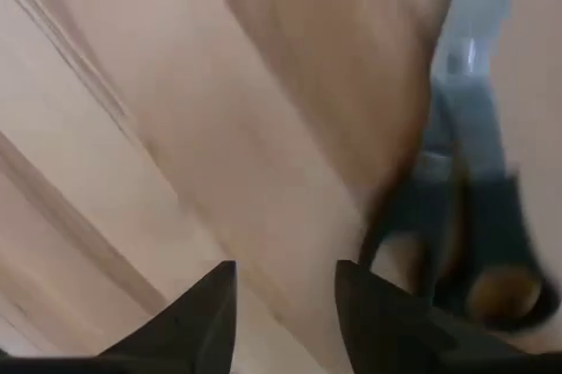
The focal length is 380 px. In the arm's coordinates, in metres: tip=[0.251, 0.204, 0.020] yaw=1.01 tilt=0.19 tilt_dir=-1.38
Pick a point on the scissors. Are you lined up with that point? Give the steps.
Scissors: pixel (438, 195)
Spot straight below the gripper: (299, 214)
Offset right in the image ≈ 0.046 m
Offset up in the image ≈ 0.013 m
Image right, in the arm's axes = (cos(yaw), sin(yaw)) = (cos(1.01), sin(1.01)) = (0.532, 0.847)
Image up, in the arm's axes = (-sin(yaw), cos(yaw)) = (-0.847, 0.532)
Move = offset right * image right + offset up * image up = 0.046 * (0.532, 0.847) + 0.013 * (-0.847, 0.532) = (0.013, 0.046) m
New position = tip + move = (0.251, 0.204) + (0.013, 0.046) = (0.264, 0.250) m
Length of the move = sqrt(0.013^2 + 0.046^2) = 0.048 m
Lined up (within 0.02 m)? 0.048 >= 0.02, so no
